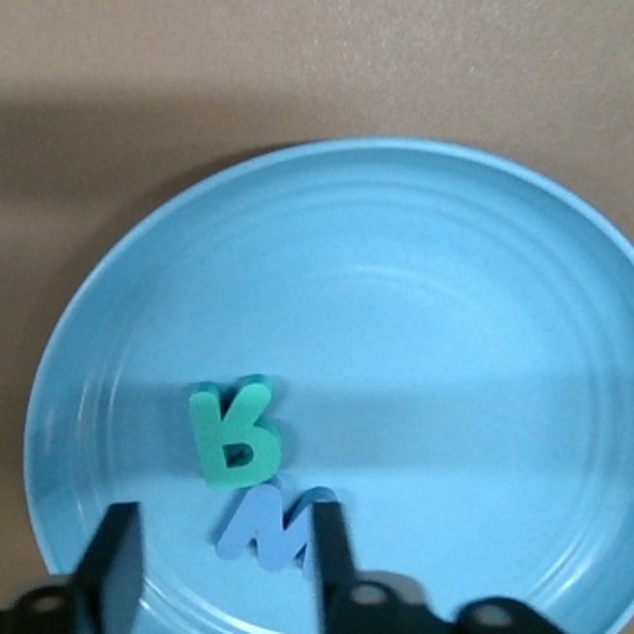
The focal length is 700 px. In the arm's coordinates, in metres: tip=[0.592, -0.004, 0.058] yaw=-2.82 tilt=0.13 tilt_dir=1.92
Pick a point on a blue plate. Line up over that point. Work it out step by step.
Blue plate: pixel (503, 315)
Where the gripper would land: (233, 436)
Offset right in the picture ≈ 0.082 m
Offset up in the picture ≈ 0.035 m
Picture right, in the arm's axes = (cos(yaw), sin(yaw)) = (cos(-2.82), sin(-2.82)) = (-0.949, -0.316)
Picture up, in the arm's axes = (-sin(yaw), cos(yaw)) = (0.316, -0.949)
Move = offset right × picture right + offset up × picture up = 0.082 × (-0.949, -0.316) + 0.035 × (0.316, -0.949) = (-0.067, -0.059) m
Target = tip + move = (0.592, -0.004) + (-0.067, -0.059) = (0.525, -0.063) m
Distance to move = √((-0.067)² + (-0.059)²) = 0.089 m
Lined up before the move (within 0.02 m)? 0.089 ≥ 0.02, so no
